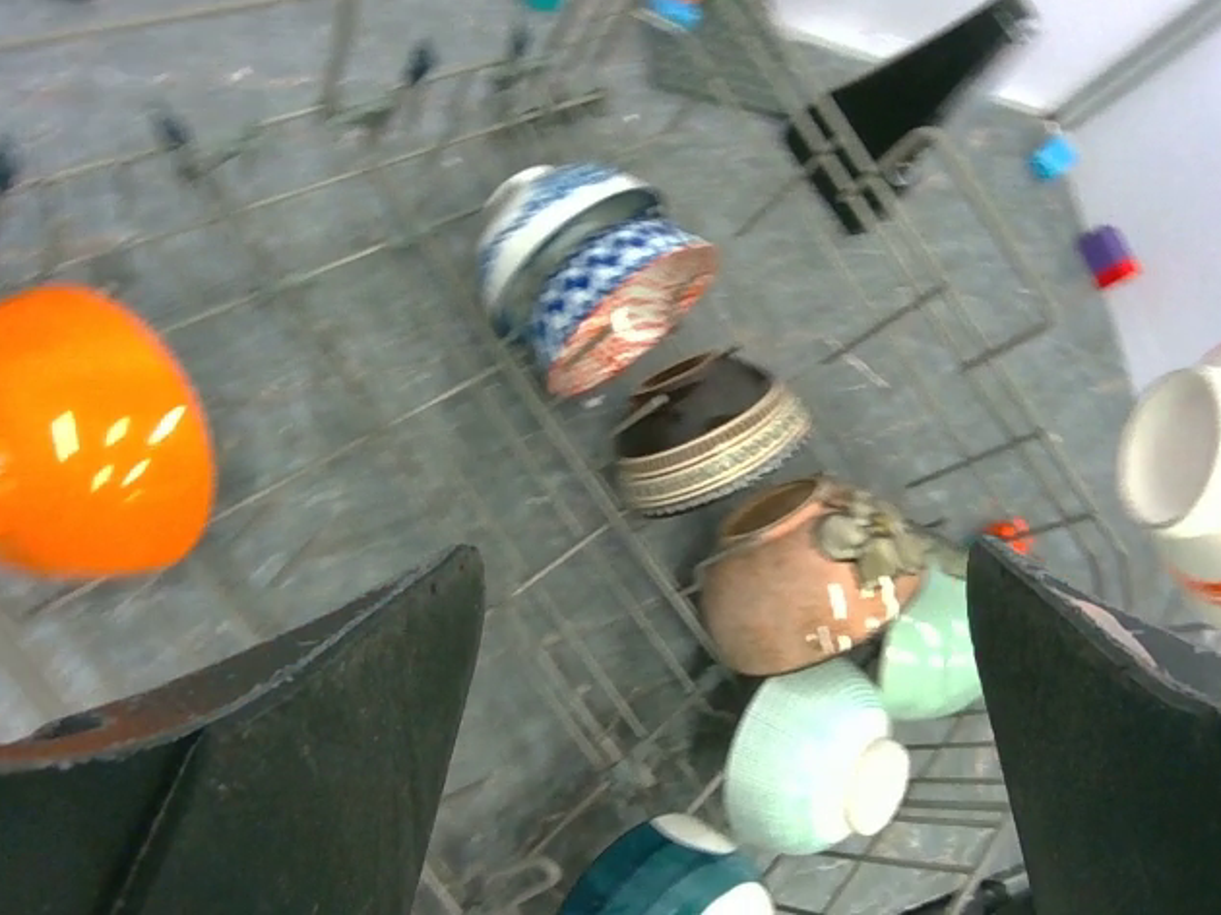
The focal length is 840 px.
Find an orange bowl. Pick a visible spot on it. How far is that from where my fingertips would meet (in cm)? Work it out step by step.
Where the fingertips would meet: pixel (721, 557), depth ≈ 14.9 cm
Orange bowl: pixel (53, 431), depth ≈ 28.3 cm
Forward = object depth - fingertip depth = 28.3 - 14.9 = 13.4 cm
Right of the fingertips ≈ -23.0 cm
Down from the fingertips ≈ -2.6 cm
Straight-line distance = √(forward² + right² + down²) = √(13.4² + (-23.0)² + (-2.6)²) = 26.7 cm
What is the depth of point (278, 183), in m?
0.47
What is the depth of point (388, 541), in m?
0.45
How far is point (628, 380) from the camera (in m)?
0.56
